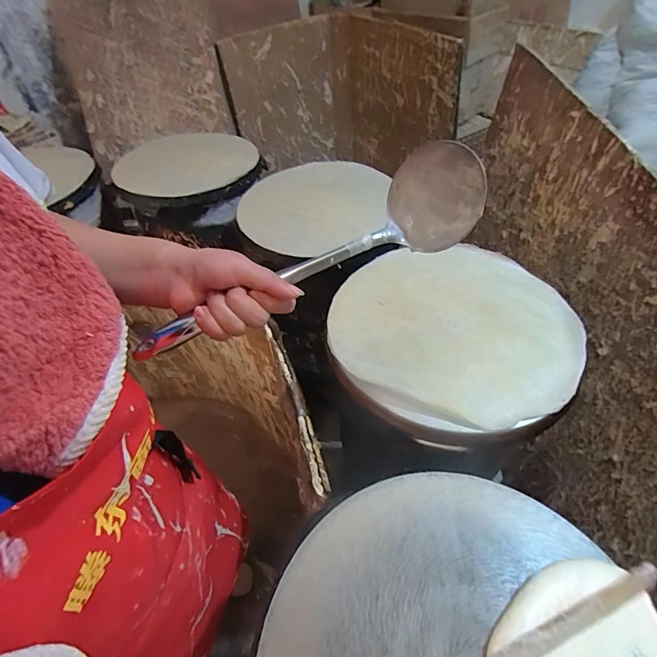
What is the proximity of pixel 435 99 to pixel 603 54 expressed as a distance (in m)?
1.104

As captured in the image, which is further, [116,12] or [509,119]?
[116,12]

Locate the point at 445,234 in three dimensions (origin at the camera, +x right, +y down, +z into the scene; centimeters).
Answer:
(10.8, -8.7, 36.7)

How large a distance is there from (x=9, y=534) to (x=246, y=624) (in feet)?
3.691

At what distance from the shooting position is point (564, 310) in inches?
25.01

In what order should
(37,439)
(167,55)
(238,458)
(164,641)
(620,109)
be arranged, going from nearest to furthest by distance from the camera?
(37,439) < (164,641) < (238,458) < (167,55) < (620,109)

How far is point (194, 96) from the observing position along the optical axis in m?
1.646

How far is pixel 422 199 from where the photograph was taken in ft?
1.258

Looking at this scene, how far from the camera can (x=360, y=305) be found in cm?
67.5

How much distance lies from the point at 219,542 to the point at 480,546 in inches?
17.21

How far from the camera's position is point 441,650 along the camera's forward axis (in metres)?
0.362

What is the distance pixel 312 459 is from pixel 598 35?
2.620 metres

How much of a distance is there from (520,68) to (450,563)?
1368mm

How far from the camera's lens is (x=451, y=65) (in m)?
1.541

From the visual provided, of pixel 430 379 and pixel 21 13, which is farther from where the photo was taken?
pixel 21 13

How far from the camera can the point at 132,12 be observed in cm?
159.1

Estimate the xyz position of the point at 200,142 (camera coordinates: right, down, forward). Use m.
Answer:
(-0.363, -0.530, 1.129)

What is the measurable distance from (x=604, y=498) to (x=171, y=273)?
845 millimetres

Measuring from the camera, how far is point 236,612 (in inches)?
43.21

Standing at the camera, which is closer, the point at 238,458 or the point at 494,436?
the point at 494,436

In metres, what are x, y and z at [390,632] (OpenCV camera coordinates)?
(0.058, 0.286, 0.374)

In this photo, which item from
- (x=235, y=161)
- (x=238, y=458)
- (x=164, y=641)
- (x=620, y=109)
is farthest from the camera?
(x=620, y=109)

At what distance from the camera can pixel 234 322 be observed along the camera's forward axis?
333 mm
